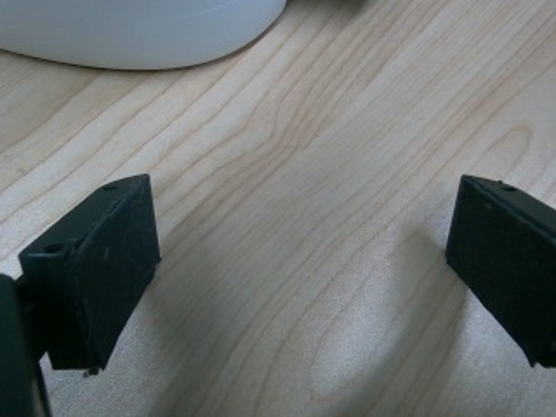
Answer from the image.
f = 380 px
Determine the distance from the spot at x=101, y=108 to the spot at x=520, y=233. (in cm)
12.0 cm

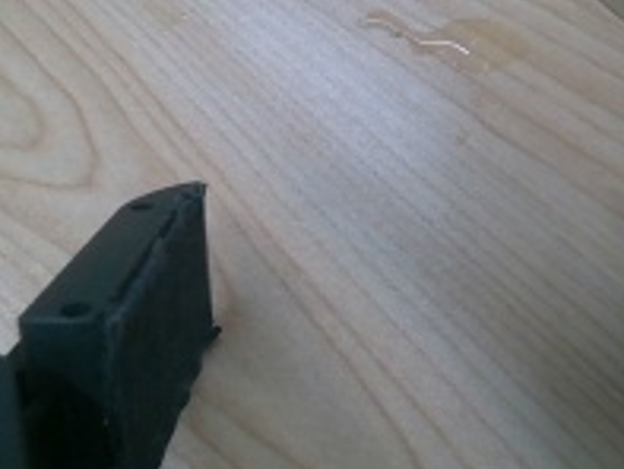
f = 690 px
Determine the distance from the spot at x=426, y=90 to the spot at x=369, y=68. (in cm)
1.2 cm

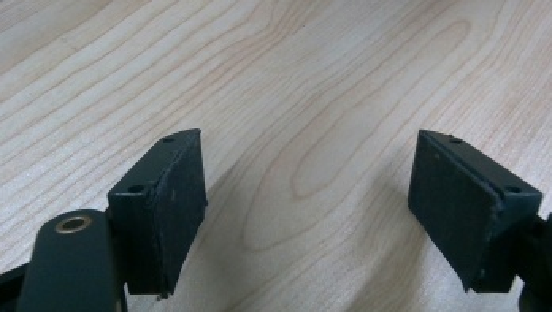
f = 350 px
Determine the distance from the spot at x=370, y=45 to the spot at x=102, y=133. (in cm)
10.3 cm

